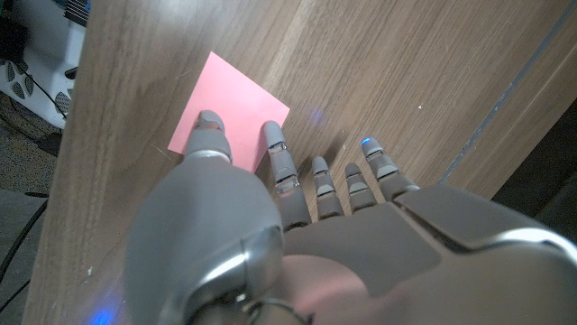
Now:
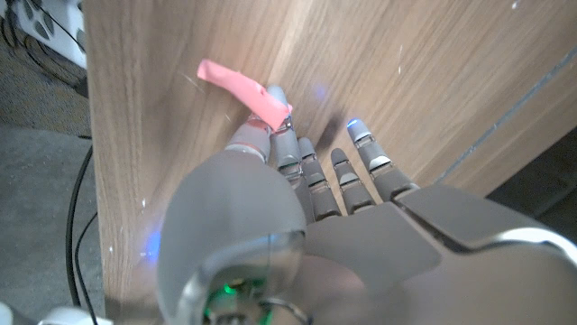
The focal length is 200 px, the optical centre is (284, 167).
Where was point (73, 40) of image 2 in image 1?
[50, 100]
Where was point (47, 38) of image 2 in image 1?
[22, 97]
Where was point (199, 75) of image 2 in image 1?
[170, 148]
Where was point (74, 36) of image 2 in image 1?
[52, 97]
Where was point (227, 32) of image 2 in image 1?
[198, 115]
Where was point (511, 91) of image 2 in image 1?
[436, 165]
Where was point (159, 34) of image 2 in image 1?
[137, 115]
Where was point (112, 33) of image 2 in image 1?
[94, 113]
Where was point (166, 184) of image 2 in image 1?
[120, 249]
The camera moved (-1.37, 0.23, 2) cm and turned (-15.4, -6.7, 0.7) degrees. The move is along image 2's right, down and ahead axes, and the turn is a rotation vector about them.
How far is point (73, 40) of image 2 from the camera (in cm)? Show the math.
Same point in image 1: (50, 100)
Lens distortion: small, but non-square pixels can throw off triangulation
Depth ≈ 55.8 cm
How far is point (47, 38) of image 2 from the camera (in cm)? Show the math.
Same point in image 1: (22, 97)
Lens distortion: small, but non-square pixels can throw off triangulation
Depth ≈ 58.1 cm
